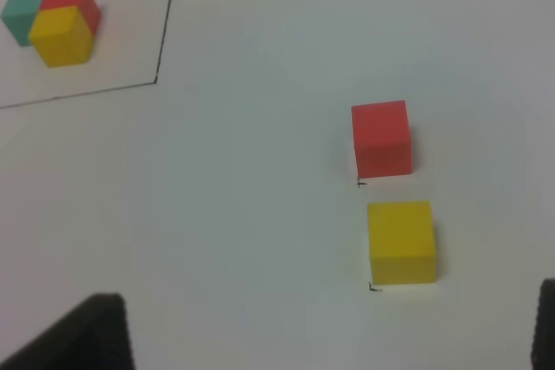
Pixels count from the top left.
Would the red cube at pixel x=382, y=138 need to be moved right to sit directly in line with the unmoving gripper? Answer in JSON.
Answer: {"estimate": false}
Down or up: in the picture, where is the yellow cube at pixel x=401, y=241 compared with the red cube at pixel x=382, y=138? Answer in JSON.
Answer: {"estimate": "down"}
In the photo, does the yellow cube at pixel x=401, y=241 need to be moved right or left to come in line with the stationary gripper? Answer in JSON.
Answer: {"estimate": "left"}
